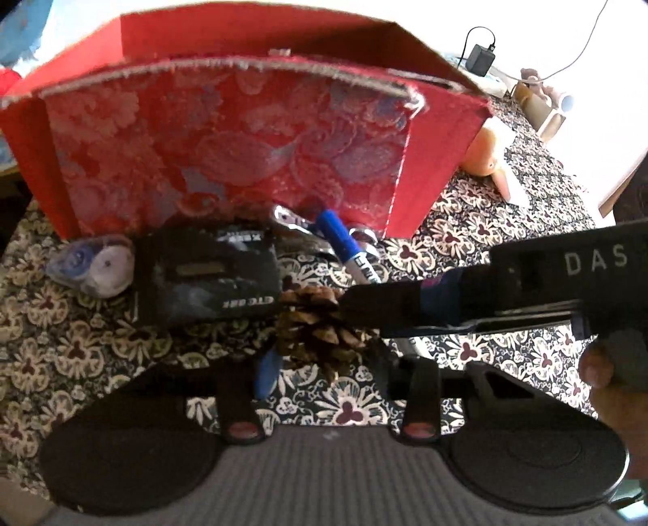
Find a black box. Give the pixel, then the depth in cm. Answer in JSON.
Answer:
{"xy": [206, 278], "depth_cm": 15.4}

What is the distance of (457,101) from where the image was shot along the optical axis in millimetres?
128

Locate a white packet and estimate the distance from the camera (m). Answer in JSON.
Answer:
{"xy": [514, 186], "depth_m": 0.287}

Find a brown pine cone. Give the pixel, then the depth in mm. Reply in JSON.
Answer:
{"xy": [319, 331], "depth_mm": 122}

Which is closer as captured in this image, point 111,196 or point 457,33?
point 111,196

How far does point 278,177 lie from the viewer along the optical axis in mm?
157

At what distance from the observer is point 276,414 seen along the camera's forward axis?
0.146 metres

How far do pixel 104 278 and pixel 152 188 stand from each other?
0.217 ft

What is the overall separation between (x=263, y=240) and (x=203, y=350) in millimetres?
74

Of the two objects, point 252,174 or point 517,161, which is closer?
point 252,174

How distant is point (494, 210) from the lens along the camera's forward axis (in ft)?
0.915

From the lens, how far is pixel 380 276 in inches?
8.12

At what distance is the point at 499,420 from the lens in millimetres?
58

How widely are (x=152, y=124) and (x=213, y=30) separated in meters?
0.192

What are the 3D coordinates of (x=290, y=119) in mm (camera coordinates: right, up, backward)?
(-20, 70, -128)

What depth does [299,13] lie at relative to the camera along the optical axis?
0.209 m

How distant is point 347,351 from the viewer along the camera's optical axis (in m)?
0.123

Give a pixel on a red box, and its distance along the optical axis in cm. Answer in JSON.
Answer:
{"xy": [227, 146], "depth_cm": 13.4}

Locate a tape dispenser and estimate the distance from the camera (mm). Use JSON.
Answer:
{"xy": [93, 266], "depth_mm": 150}

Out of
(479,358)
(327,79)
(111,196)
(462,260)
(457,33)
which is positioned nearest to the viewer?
(327,79)

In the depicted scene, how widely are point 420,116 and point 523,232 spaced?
0.708 ft

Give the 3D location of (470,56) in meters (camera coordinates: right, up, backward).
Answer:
(0.281, 0.436, -0.457)
